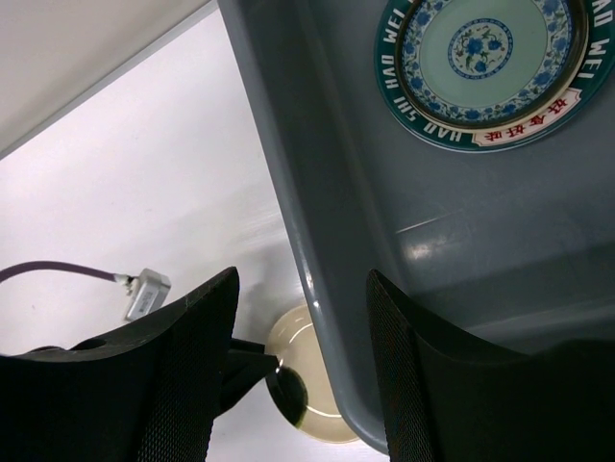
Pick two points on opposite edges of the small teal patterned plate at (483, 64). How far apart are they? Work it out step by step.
Real size ≈ 15.2 cm
Opposite edges: (396, 65), (578, 65)
Size in the image = 578 − 396 = 182 px
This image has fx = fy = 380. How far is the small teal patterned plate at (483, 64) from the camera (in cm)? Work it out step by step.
Depth = focal length × real size ÷ size in the image = 380 × 15.2 ÷ 182 = 31.7 cm
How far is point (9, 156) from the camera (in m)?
0.679
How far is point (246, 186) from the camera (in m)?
0.467
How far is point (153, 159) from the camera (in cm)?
53.2
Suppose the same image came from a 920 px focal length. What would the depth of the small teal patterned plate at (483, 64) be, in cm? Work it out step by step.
Depth = focal length × real size ÷ size in the image = 920 × 15.2 ÷ 182 = 76.8 cm
